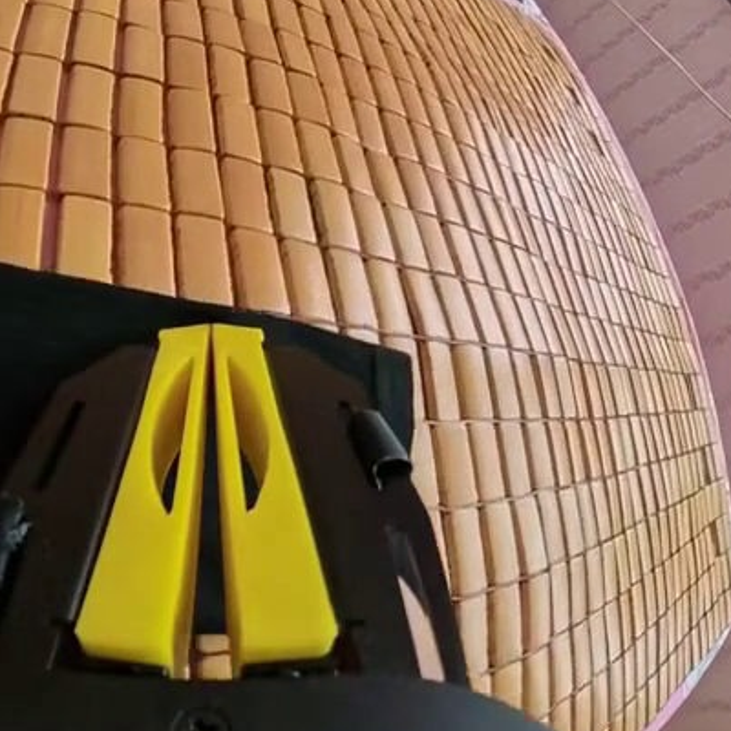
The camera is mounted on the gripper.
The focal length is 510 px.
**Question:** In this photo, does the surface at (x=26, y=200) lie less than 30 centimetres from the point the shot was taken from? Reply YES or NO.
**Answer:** YES

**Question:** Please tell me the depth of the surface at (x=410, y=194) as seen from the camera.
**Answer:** 31.2 centimetres

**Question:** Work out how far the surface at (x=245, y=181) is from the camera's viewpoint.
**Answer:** 22.8 centimetres

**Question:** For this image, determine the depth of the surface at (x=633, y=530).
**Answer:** 38.1 centimetres

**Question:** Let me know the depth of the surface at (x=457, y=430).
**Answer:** 26.8 centimetres

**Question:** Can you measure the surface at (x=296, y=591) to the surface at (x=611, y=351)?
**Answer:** 43.5 centimetres

